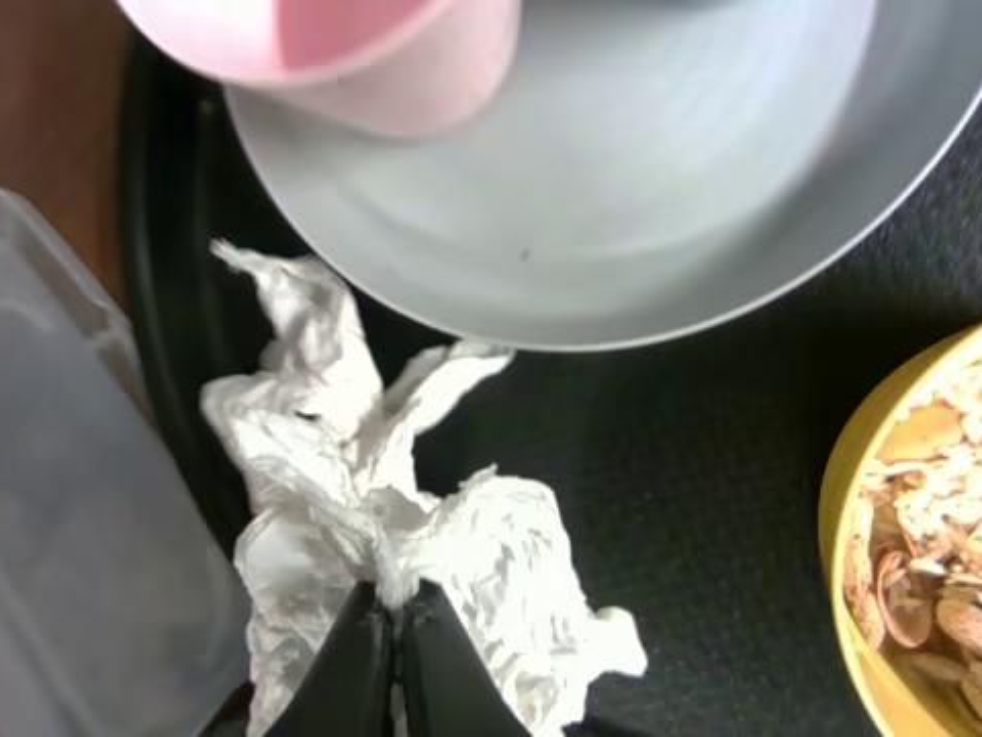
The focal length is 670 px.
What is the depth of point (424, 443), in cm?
19.7
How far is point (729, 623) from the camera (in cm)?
17.9
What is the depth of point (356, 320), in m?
0.180
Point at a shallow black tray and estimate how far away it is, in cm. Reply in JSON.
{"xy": [674, 432], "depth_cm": 17.9}
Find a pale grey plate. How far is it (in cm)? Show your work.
Pixel: (700, 142)
Endpoints: (260, 175), (923, 175)
Size in the image = 923 - 260 = 663 px
Actual size ≈ 15.8 cm
Distance from the camera = focal length · actual size / size in the image = 670 · 15.8 / 663 = 16.0 cm
